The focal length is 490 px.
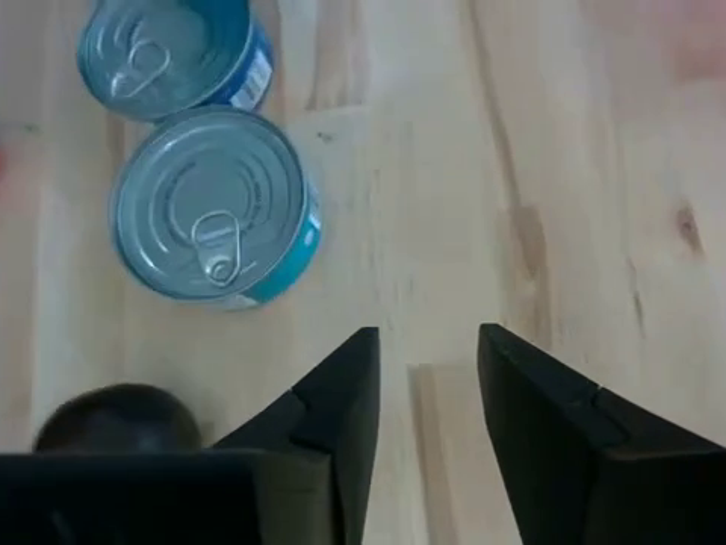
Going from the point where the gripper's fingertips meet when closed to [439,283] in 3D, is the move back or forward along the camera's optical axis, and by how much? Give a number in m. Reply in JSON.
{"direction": "forward", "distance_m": 0.107}

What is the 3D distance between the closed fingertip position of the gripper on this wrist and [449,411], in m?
0.105

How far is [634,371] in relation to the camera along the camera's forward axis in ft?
0.634

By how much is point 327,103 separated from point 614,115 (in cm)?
13.6

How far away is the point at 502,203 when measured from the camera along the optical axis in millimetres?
217

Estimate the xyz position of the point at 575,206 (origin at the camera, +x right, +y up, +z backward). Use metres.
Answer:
(0.094, 0.029, -0.211)

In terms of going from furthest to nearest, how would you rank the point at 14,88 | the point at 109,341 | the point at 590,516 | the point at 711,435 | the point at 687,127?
1. the point at 14,88
2. the point at 109,341
3. the point at 687,127
4. the point at 711,435
5. the point at 590,516

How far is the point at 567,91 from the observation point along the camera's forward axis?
22.3cm

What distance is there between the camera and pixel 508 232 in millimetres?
214

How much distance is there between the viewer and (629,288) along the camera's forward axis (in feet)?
0.657

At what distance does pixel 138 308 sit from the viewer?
0.238 meters

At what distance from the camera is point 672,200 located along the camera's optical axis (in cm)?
20.4

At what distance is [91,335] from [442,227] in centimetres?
17.3

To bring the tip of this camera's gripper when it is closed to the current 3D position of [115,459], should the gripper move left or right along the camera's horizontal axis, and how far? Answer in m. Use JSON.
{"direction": "left", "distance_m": 0.035}

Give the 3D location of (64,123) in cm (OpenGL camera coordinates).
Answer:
(-15.8, 7.9, -26.9)

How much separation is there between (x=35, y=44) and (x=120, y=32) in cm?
8.6

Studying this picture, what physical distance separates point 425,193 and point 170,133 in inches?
4.48

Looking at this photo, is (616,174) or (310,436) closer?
(310,436)

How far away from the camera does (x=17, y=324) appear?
248mm

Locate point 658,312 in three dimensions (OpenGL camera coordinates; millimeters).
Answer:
(123, -17, -196)

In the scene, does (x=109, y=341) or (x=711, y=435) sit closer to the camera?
(x=711, y=435)

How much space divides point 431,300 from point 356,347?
0.124 metres

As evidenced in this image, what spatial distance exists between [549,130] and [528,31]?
0.178 feet

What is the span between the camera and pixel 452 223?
0.220m

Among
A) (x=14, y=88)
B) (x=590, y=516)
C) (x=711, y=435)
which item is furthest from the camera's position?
(x=14, y=88)

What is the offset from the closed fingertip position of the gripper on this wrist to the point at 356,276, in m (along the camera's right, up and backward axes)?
(-0.020, 0.016, -0.114)

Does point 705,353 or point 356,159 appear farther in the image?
point 356,159
